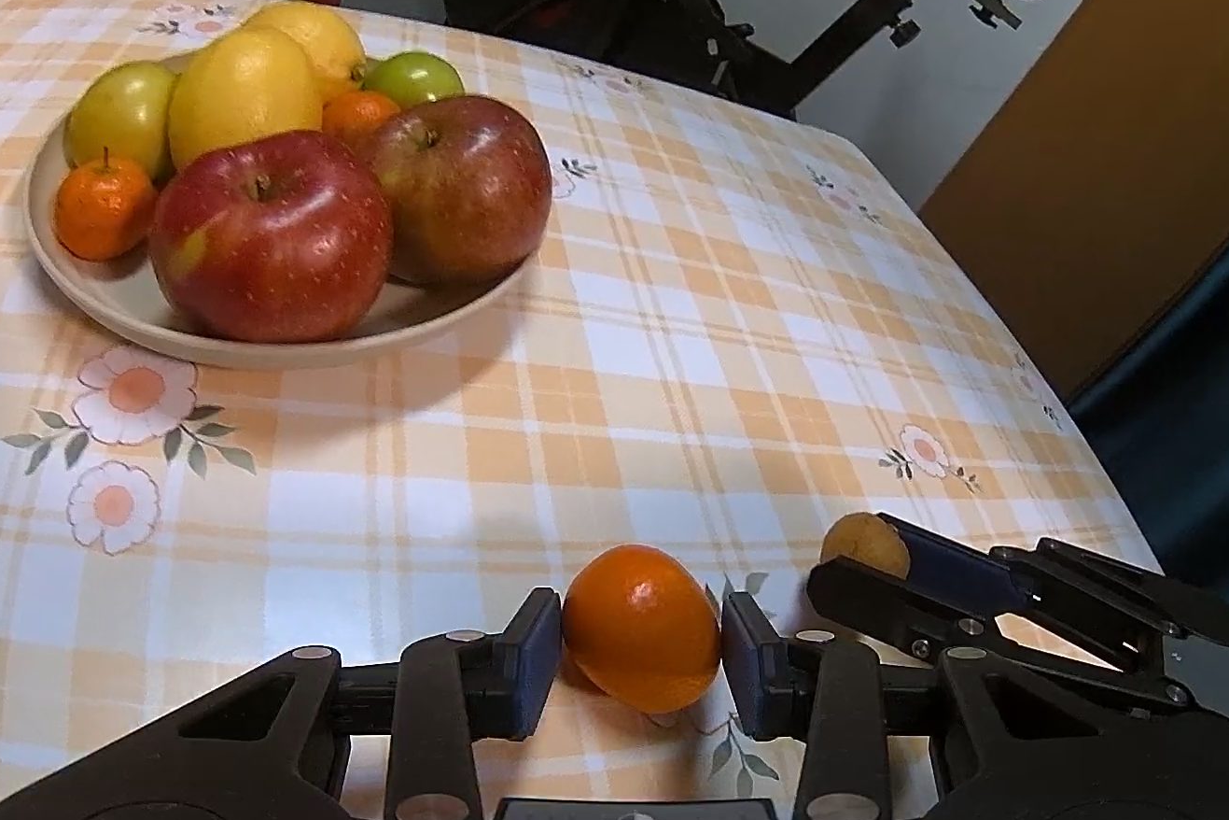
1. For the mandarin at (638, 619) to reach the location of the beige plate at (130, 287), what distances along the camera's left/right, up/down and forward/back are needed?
Left by 15.9 cm; up by 8.5 cm; forward by 3.0 cm.
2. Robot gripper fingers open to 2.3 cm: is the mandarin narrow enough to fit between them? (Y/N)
N.
